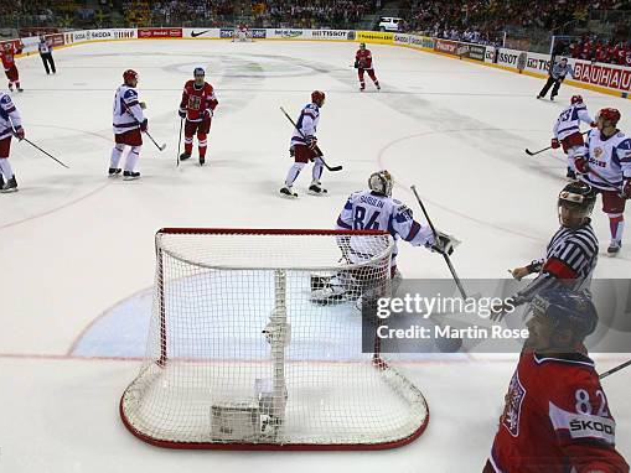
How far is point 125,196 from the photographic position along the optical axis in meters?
7.29

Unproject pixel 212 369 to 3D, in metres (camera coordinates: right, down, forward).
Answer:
(-0.68, 0.89, 3.75)

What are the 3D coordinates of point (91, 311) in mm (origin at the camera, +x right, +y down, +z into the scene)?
(-1807, 604, 4508)

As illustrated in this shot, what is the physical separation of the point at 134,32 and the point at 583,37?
23955mm

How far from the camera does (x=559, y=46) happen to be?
59.3ft

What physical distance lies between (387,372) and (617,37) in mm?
19135

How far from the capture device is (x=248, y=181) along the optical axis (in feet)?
26.7

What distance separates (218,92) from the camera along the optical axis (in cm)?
1550

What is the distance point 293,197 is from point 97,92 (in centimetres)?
1009

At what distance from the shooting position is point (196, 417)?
3.33 meters

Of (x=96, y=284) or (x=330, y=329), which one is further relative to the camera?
(x=96, y=284)

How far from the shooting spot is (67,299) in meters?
4.70

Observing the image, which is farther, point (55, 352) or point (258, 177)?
point (258, 177)

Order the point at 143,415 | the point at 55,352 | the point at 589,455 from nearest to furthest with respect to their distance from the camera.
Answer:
the point at 589,455, the point at 143,415, the point at 55,352

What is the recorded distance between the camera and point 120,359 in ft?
12.8

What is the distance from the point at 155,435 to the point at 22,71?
19766 millimetres

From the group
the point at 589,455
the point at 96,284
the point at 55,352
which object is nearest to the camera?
the point at 589,455

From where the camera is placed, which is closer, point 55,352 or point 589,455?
point 589,455

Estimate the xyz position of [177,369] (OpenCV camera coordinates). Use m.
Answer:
(-0.91, 0.88, 3.74)

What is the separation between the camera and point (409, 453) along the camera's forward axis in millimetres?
3159

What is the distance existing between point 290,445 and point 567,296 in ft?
5.98

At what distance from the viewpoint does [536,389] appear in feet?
6.48

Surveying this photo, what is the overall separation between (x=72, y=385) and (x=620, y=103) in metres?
16.1
